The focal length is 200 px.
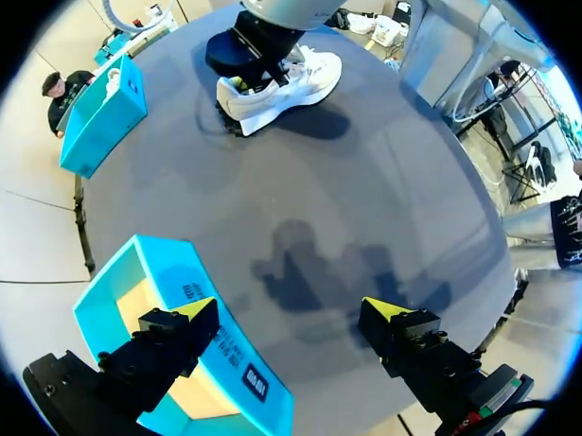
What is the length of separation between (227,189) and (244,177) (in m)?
0.038

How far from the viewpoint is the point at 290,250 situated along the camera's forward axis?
323 mm

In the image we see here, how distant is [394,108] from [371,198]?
0.780 ft

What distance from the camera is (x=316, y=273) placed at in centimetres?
31.4

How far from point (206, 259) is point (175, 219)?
0.104m

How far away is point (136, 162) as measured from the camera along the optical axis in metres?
0.376

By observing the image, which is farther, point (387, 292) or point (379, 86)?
point (379, 86)

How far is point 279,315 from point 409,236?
0.267 meters

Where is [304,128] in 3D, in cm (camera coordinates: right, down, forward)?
(2.6, -17.5, 36.1)

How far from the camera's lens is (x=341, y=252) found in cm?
31.9

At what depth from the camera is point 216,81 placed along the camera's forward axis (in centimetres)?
40.2

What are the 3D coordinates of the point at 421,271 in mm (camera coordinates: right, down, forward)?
(242, 98, 304)

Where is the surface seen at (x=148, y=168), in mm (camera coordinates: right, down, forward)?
(-331, -118, 369)

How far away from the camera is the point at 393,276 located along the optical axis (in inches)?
12.05

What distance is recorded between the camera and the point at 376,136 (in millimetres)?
351

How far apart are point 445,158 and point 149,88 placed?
87.0 centimetres

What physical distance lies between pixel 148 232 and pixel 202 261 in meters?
0.150

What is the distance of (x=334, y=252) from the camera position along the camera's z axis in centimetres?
31.9

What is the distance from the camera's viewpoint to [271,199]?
1.112 feet

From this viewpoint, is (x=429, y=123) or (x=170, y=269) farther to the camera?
(x=429, y=123)

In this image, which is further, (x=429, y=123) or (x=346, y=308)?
(x=429, y=123)

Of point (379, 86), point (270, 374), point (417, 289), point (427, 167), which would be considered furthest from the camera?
point (379, 86)

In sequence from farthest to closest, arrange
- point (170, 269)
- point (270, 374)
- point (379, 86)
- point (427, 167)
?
point (379, 86)
point (427, 167)
point (270, 374)
point (170, 269)
